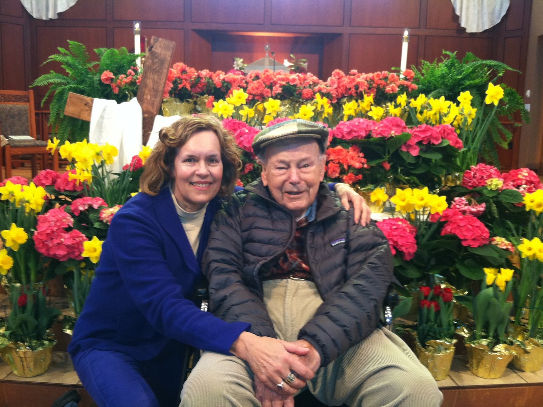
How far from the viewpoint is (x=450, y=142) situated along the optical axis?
226 centimetres

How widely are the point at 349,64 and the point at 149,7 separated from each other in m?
3.00

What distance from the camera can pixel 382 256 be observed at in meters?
1.47

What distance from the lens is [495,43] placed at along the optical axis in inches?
291

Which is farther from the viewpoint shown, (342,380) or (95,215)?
(95,215)

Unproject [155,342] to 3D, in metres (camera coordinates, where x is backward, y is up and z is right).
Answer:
(-1.47, -0.41, -0.34)

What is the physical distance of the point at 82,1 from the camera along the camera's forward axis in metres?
7.20

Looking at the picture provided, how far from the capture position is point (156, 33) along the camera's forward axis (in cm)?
721

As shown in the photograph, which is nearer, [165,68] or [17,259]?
[17,259]

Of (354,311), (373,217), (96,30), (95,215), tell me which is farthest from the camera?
(96,30)

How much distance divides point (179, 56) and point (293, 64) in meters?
4.07

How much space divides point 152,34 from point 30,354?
20.5 feet

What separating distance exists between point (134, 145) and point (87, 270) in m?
0.81

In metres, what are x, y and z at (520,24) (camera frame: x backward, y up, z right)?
(-7.16, 2.57, 3.56)

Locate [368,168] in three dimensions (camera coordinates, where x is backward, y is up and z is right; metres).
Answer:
(-2.35, 0.17, 0.46)

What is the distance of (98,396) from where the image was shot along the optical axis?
133 centimetres

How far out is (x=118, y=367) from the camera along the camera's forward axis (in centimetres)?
137

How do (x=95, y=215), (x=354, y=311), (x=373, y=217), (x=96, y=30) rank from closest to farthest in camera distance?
(x=354, y=311) → (x=95, y=215) → (x=373, y=217) → (x=96, y=30)

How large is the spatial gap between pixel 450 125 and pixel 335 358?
64.8 inches

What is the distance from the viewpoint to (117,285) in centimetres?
143

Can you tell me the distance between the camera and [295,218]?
1.56m

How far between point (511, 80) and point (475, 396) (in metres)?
6.73

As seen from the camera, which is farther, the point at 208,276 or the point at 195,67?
the point at 195,67
